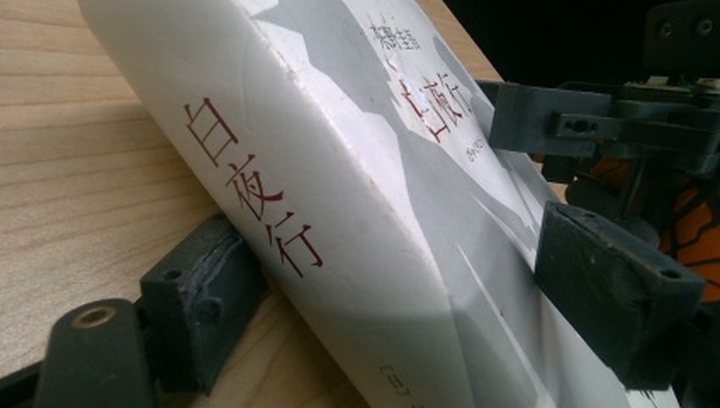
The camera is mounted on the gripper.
How far back is the point at x=603, y=99 relative to the point at x=19, y=164, as seen by the camera? I need it in inches. Answer in a sentence.
Answer: The point at x=603, y=99 is farther by 1.9 inches.
What's the distance to the book at x=340, y=170 from the camera position? I need it in inches. Answer in a sentence.
Answer: The depth is 2.4 inches.
Could you work out the distance between the book at x=340, y=170 and the point at x=172, y=85? I need it in inches. Tell me briefly.
Answer: roughly 1.3 inches
From this vantage point, how far off is the point at x=238, y=119? I need it in inches. Tell me briefly.
Answer: Looks like 2.4 inches.
Estimate the distance between the camera and the point at x=551, y=169. I need it in inches. Tell me briefly.
Answer: Roughly 7.0 inches from the viewpoint.
What's the length of the vector from the point at x=603, y=99 to the point at x=551, y=169? I need it in inches. Answer in a sentence.
Answer: It comes to 2.1 inches.
Depth estimate for the point at x=423, y=181, please. I need it in inches. Tell me briefly.
Answer: 2.9 inches, roughly.
